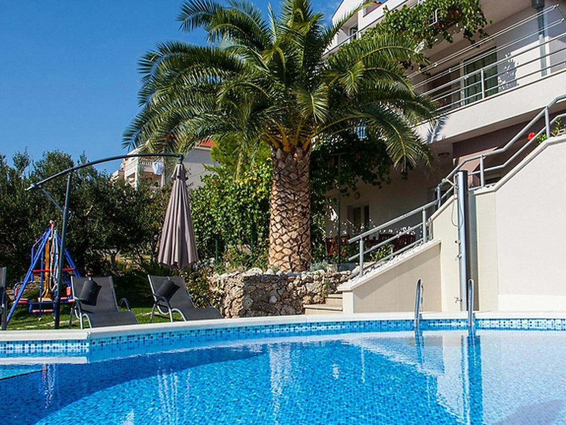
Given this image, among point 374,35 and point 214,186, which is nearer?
point 374,35

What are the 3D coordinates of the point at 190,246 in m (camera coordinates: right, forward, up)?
(-1.98, 12.58, -0.74)

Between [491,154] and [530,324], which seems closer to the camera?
[530,324]

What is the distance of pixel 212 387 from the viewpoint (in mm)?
6577

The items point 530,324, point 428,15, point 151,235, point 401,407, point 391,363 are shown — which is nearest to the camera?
point 401,407

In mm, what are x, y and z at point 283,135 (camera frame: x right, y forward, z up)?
(30, 14174, 1932)

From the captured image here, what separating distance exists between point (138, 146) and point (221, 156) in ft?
12.4

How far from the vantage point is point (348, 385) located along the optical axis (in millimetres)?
6444

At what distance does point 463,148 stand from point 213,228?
8.69m

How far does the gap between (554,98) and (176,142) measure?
9.15 m

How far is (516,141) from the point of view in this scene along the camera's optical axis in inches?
612

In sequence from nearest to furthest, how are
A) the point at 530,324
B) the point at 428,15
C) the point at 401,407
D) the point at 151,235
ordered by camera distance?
the point at 401,407, the point at 530,324, the point at 428,15, the point at 151,235

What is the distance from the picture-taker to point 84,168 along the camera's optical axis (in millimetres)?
22872

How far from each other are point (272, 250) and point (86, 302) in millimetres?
4955

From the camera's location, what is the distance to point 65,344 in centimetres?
911

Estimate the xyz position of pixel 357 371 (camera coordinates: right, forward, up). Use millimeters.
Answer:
(956, 7163, -2014)

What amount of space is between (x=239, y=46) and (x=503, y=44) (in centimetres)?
886

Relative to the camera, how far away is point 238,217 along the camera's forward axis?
1844cm

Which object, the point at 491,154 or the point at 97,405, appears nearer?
the point at 97,405

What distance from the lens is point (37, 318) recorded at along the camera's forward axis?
646 inches

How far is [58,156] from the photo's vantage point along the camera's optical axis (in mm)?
21746

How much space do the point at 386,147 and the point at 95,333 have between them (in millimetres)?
11024

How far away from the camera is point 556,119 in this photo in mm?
12064
